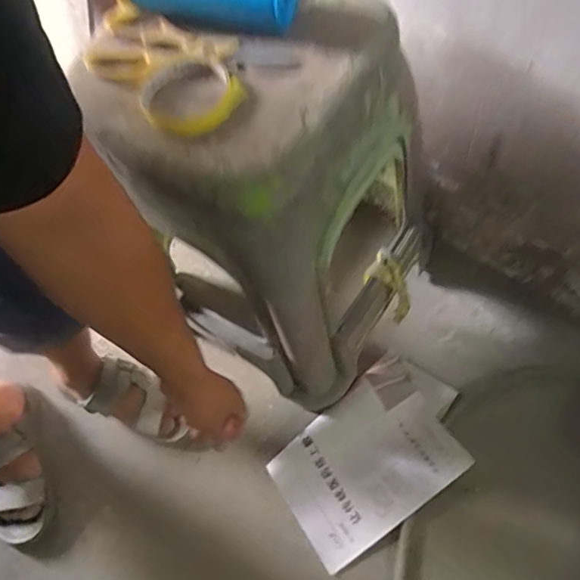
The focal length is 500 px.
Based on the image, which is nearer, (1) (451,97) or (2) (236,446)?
(1) (451,97)

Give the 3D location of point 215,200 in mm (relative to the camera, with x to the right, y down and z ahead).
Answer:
(-65, -79, 447)

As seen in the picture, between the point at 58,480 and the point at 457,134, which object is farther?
the point at 58,480

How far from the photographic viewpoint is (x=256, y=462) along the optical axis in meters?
0.844

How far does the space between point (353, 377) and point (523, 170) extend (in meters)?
0.410

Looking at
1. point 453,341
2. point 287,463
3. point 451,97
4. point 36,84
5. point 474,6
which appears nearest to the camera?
point 36,84

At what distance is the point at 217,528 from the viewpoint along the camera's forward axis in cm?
82.2

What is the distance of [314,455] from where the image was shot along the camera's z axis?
80.0 cm

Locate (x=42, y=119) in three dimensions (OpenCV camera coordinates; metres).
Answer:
(-0.138, -0.095, 0.290)

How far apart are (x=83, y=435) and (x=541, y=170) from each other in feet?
2.811

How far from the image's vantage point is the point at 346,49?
1.538 feet

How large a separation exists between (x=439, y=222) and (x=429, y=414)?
34.6cm

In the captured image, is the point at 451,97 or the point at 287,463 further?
the point at 287,463

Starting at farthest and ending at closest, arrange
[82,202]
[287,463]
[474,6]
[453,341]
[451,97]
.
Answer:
1. [453,341]
2. [287,463]
3. [451,97]
4. [474,6]
5. [82,202]

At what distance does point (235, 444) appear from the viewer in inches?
33.69

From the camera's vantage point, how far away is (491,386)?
852 mm

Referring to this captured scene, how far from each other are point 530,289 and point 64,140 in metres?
0.816

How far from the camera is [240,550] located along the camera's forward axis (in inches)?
31.81

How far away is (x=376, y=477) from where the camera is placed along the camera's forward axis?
2.600 ft

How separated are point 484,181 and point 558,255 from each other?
0.579 ft

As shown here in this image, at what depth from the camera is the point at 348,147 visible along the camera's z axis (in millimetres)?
480

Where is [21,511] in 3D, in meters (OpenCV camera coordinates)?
(-0.415, 0.344, 0.800)

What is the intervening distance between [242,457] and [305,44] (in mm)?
642
